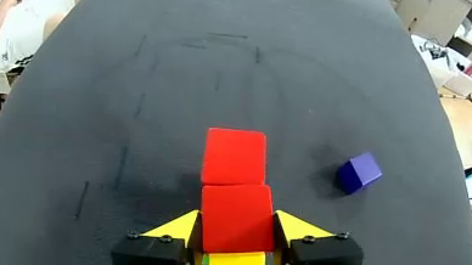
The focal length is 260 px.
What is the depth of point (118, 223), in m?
0.20
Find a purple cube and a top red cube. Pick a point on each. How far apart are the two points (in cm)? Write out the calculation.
Purple cube: pixel (359, 172), depth ≈ 22.7 cm
Top red cube: pixel (234, 154), depth ≈ 12.6 cm
Gap across the image ≈ 12.6 cm
Depth gap = 22.7 - 12.6 = 10.1 cm
Total distance = √(gap across the image² + depth gap²) = √(12.6² + 10.1²) = 16.1 cm
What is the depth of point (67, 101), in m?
0.27
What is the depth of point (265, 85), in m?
0.32
